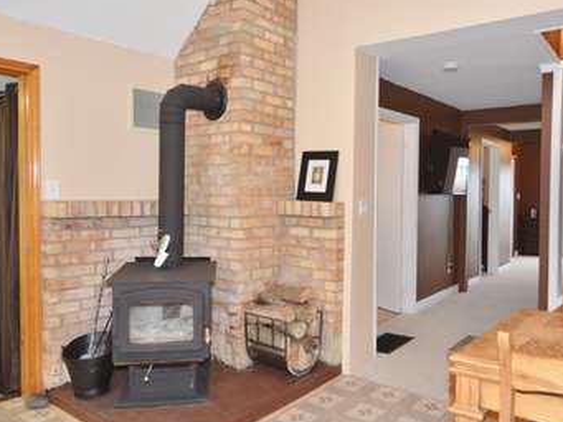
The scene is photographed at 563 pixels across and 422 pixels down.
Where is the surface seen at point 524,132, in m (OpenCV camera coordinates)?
(4.64, -1.50, 8.41)

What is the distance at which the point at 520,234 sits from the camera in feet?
29.9

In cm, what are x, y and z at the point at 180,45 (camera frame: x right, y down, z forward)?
(-72, -123, 348)

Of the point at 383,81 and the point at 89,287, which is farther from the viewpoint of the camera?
the point at 383,81

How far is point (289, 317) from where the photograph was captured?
119 inches

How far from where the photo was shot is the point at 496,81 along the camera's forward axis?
4327 millimetres

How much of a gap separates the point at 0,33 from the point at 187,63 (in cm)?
115

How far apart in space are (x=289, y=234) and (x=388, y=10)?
1.71 m

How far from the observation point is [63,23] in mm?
2965

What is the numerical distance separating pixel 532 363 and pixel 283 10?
296 cm

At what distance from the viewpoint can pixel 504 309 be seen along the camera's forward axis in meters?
5.13

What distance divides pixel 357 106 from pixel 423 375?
198cm

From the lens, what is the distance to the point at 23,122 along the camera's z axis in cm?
293

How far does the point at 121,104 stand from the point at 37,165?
0.69 m

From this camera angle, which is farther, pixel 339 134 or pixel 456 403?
pixel 339 134

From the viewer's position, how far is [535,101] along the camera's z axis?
5.17 m

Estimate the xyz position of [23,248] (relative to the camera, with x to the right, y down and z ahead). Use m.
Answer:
(-1.55, 0.22, 2.99)

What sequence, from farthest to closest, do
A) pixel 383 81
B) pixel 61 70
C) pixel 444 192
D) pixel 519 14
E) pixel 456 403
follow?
pixel 444 192
pixel 383 81
pixel 61 70
pixel 519 14
pixel 456 403

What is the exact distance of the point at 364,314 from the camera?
11.2 feet

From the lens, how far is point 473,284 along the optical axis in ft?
21.1

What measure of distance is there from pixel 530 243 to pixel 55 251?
29.0ft

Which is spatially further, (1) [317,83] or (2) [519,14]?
(1) [317,83]

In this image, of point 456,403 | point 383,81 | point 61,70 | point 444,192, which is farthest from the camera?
point 444,192
